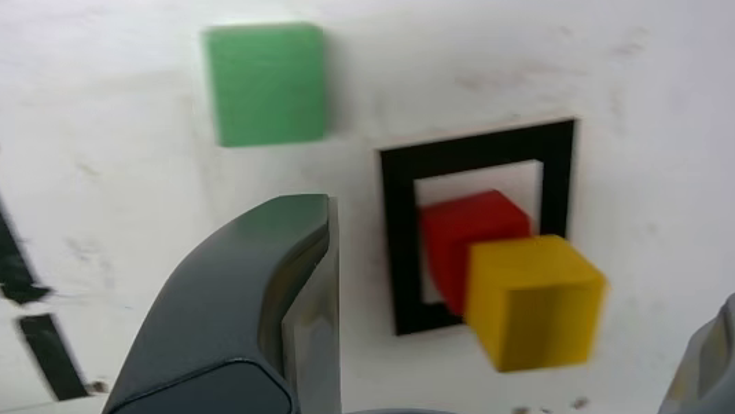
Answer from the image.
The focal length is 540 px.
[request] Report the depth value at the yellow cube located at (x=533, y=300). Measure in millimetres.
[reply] 198 mm
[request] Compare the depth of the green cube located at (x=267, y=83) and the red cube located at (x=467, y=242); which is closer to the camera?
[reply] the green cube
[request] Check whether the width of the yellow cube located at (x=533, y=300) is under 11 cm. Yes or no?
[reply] yes
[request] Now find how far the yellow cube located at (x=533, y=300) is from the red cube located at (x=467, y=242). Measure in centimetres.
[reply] 4 cm
